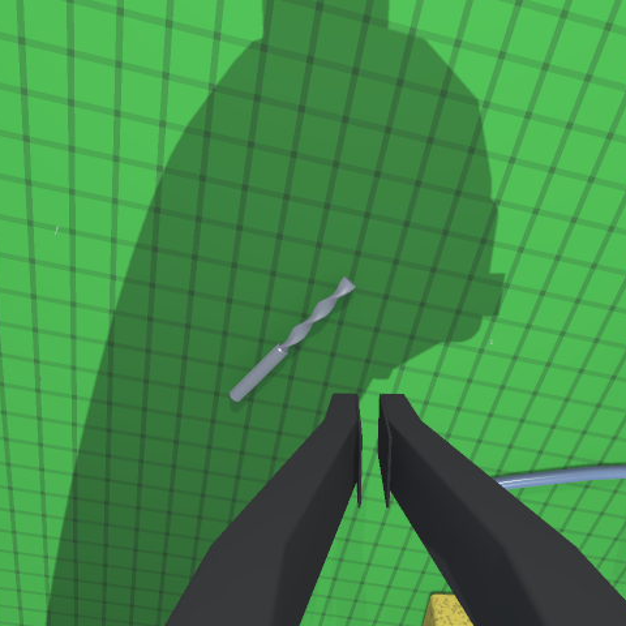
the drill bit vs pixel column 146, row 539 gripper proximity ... The drill bit
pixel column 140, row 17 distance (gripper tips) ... 13 cm
